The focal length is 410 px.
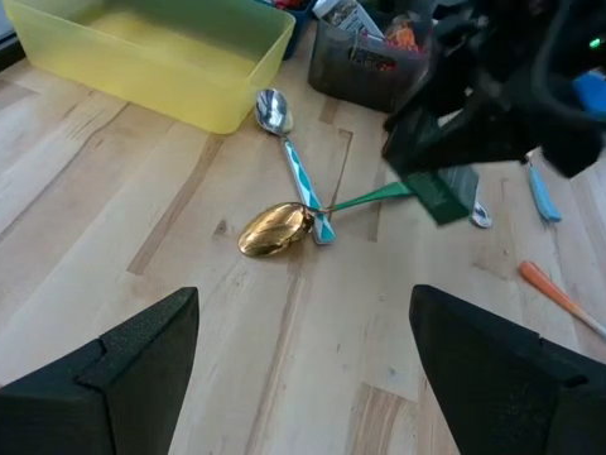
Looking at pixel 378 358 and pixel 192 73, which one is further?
pixel 192 73

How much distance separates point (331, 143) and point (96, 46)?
24.8 cm

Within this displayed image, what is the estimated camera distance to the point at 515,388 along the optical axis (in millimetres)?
71

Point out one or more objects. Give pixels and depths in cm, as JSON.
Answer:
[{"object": "gold spoon", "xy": [277, 230], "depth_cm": 32.2}]

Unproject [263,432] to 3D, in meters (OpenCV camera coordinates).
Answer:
(-0.024, 0.120, 0.237)

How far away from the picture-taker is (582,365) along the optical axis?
68mm

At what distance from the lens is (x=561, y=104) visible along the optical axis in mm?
223

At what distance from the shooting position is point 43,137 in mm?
343

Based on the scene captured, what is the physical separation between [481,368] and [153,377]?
0.06 meters

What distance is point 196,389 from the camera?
0.24m

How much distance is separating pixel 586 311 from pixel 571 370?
1.219ft

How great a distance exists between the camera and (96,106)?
0.39 m

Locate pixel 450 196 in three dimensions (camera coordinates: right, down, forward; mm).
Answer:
(110, -23, 318)

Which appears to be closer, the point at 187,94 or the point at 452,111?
the point at 452,111

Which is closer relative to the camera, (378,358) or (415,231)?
(378,358)

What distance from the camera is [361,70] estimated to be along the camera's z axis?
0.48m

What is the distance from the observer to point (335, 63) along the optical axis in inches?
18.93

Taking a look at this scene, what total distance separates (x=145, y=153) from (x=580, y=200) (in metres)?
0.48
